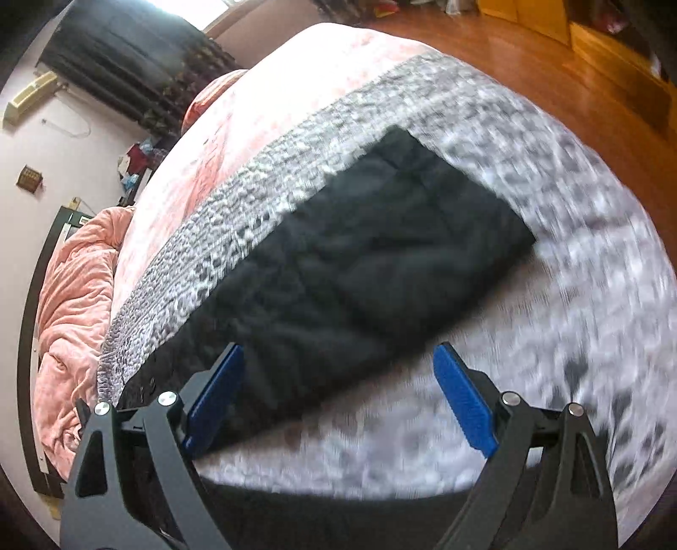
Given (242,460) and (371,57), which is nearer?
(242,460)

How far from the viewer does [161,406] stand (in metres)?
0.062

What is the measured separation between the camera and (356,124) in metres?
0.320

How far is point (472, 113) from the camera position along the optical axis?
0.231 m

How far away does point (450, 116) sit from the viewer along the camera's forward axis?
245 mm

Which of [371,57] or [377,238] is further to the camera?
[371,57]

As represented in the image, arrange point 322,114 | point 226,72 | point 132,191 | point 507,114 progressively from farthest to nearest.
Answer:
point 226,72 → point 132,191 → point 322,114 → point 507,114

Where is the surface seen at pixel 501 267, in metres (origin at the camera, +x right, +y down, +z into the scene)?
(0.118, -0.008, 0.163)

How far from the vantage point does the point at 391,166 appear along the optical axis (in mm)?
240

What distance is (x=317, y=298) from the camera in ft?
0.740

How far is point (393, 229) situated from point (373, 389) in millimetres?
136

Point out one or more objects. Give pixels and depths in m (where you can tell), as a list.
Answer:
- black quilted pants [372,262]: 0.209 m
- pink blanket [237,127]: 0.595 m
- rumpled pink duvet [72,296]
- grey quilted bedspread [571,237]

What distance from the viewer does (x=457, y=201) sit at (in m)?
0.195

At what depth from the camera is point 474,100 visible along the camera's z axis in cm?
23.5

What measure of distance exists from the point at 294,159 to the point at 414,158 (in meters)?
0.204

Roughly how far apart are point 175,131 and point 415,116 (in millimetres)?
3193

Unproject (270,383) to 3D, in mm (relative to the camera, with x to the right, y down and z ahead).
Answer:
(-65, 101, 226)

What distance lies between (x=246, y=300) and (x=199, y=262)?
0.687 feet
